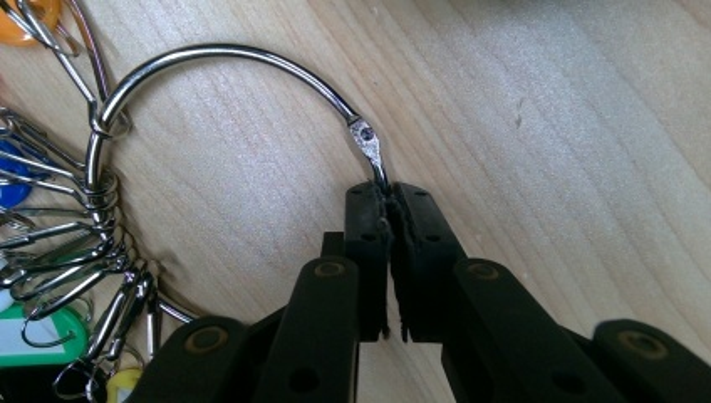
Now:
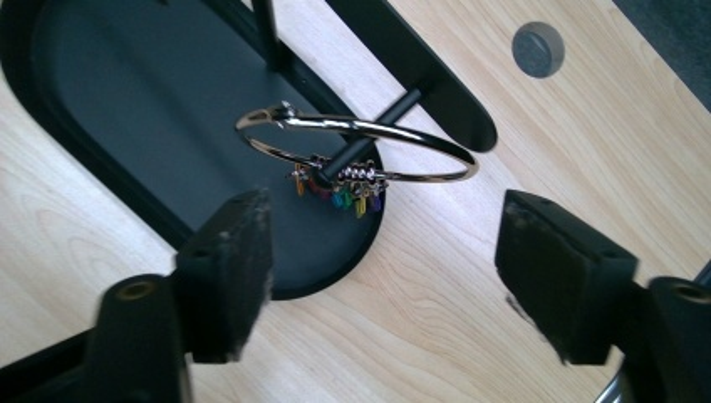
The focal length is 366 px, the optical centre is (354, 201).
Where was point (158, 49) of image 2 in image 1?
out of view
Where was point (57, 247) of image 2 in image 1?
out of view
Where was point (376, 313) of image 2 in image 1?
[698, 148]
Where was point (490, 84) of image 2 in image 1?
out of view
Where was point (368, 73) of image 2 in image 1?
out of view
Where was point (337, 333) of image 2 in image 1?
[571, 174]
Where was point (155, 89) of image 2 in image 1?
out of view
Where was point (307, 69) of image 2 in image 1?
out of view
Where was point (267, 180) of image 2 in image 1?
out of view
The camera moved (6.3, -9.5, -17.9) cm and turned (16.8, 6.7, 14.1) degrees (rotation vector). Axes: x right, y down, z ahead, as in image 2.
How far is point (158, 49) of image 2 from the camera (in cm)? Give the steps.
In image 1: out of view, so can't triangulate
Estimated depth ≈ 27.4 cm
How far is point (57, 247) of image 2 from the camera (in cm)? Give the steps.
In image 1: out of view, so can't triangulate
Estimated depth ≈ 26.6 cm
